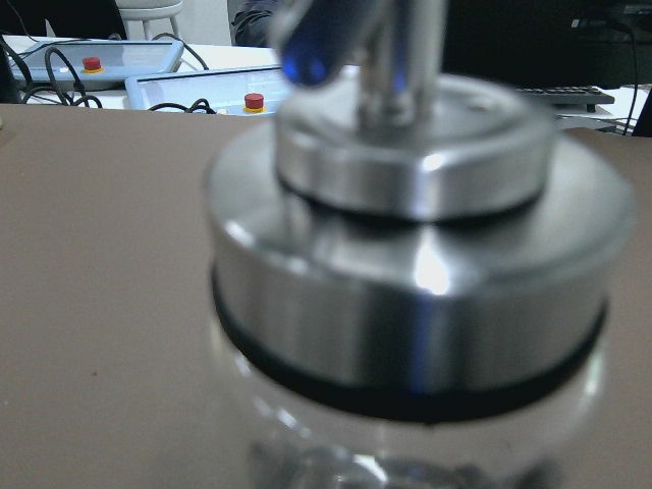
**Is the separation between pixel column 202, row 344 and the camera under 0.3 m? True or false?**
true

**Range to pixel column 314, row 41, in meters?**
approx. 0.189 m

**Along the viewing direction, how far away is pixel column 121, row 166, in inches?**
approx. 15.9 in

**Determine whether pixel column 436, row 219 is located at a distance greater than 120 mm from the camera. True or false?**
true

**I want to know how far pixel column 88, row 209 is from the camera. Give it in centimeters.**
approx. 34.9 cm

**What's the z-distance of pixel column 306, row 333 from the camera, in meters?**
approx. 0.231 m

